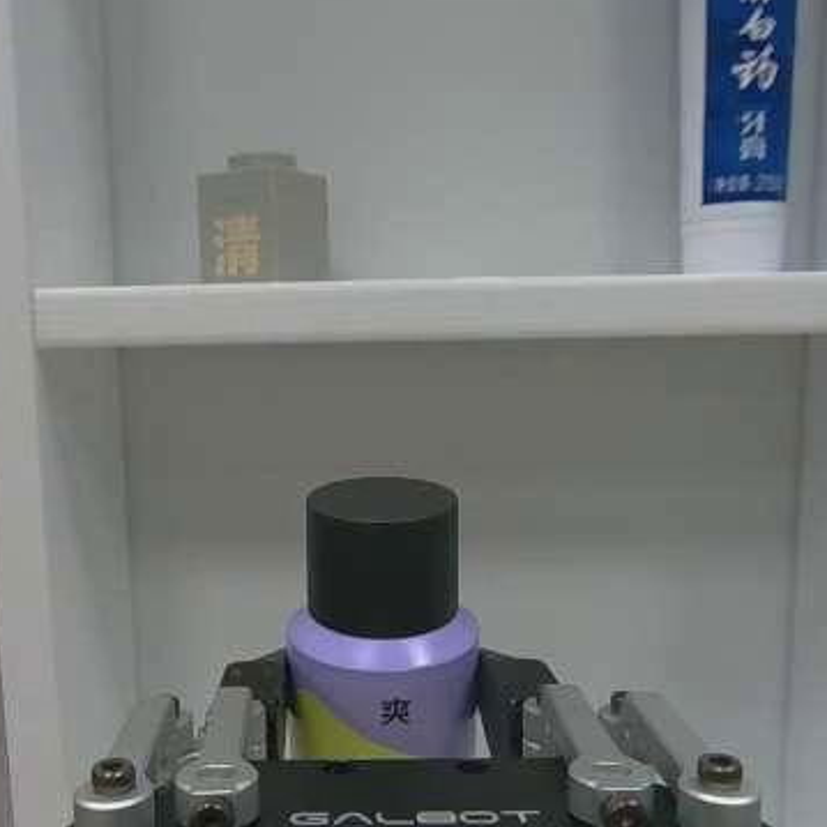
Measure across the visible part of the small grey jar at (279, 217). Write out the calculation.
Actual size ≈ 4.4 cm
Opposite edges: (199, 217), (328, 217)
Size in the image = 328 - 199 = 129 px
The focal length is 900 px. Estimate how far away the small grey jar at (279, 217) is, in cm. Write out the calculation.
Distance = focal length × actual size / size in the image = 900 × 4.4 / 129 = 30.7 cm
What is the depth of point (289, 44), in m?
0.335
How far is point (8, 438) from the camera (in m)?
0.263
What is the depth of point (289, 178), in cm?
29.3
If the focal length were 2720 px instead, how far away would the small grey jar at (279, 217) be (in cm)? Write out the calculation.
Distance = focal length × actual size / size in the image = 2720 × 4.4 / 129 = 92.8 cm
